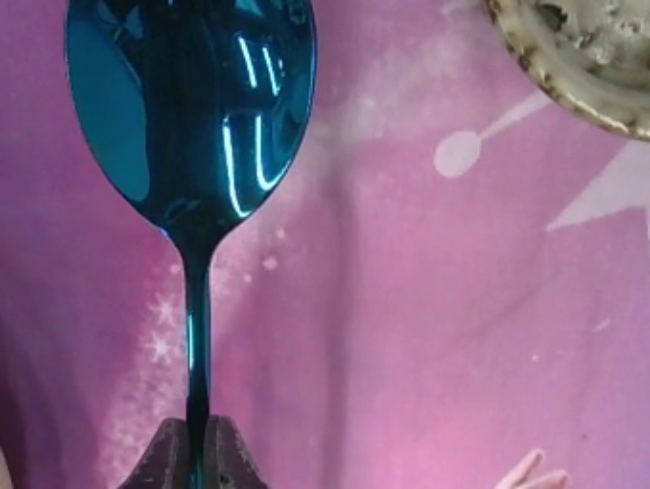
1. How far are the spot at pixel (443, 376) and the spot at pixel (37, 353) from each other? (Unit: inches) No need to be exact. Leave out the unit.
4
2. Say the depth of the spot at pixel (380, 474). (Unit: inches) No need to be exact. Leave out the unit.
7
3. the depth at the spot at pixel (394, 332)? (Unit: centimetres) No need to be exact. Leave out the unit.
18
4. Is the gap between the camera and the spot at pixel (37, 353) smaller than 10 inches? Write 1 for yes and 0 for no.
1
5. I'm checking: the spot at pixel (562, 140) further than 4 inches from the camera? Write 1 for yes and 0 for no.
1
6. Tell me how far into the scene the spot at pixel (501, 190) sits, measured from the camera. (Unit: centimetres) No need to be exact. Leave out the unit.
17
